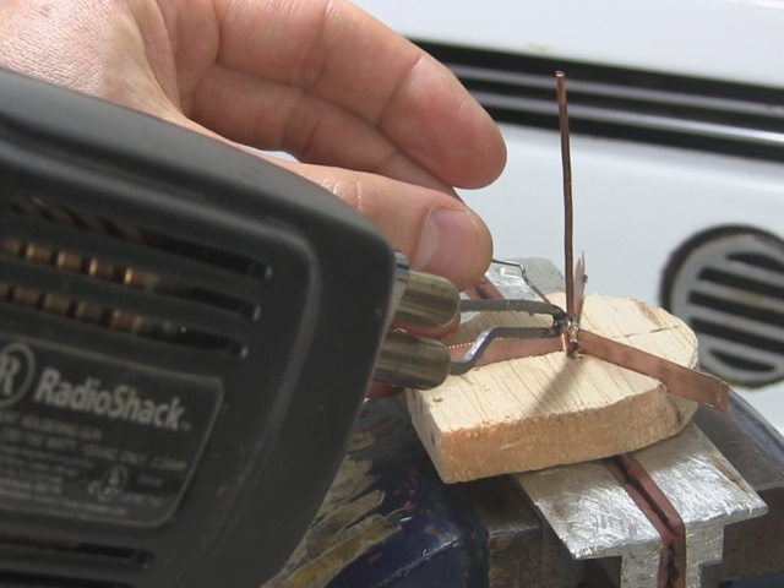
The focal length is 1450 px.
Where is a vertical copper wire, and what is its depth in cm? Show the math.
Location: (567, 189)
Edges: (560, 71), (572, 314)
Size in pixels = sqrt((572 - 560)^2 + (314 - 71)^2) = 243 px
True size ≈ 6.2 cm
Depth = focal length * true size / size in pixels = 1450 * 6.2 / 243 = 37.0 cm
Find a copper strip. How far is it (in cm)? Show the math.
Location: (659, 370)
Edges: (577, 336), (729, 399)
Size in pixels = sqrt((729 - 577)^2 + (399 - 336)^2) = 165 px
True size ≈ 4.1 cm
Depth = focal length * true size / size in pixels = 1450 * 4.1 / 165 = 36.0 cm
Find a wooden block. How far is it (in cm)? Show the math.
Location: (554, 397)
Edges: (422, 439), (696, 355)
Size in pixels = sqrt((696 - 422)^2 + (439 - 355)^2) = 287 px
True size ≈ 7.0 cm
Depth = focal length * true size / size in pixels = 1450 * 7.0 / 287 = 35.4 cm
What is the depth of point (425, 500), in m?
0.350
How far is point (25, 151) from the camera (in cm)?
25.2
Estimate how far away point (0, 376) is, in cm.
25.4
